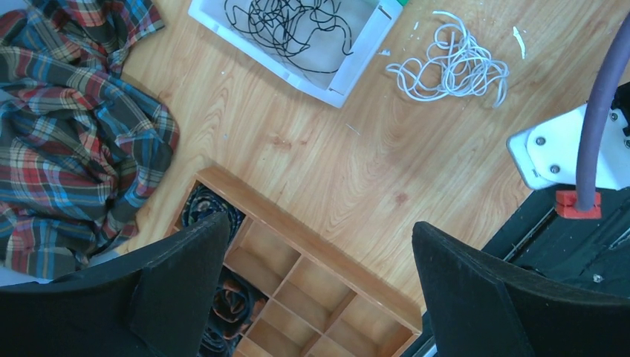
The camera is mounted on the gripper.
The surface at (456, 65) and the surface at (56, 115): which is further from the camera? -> the surface at (56, 115)
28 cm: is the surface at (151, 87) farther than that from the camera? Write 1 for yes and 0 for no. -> 1
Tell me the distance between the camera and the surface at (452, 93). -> roughly 34.1 cm
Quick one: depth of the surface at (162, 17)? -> roughly 41.8 cm
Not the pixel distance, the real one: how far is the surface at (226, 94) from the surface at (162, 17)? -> roughly 13.2 cm
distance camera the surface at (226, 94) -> roughly 42.3 cm
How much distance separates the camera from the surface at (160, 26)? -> roughly 40.4 cm
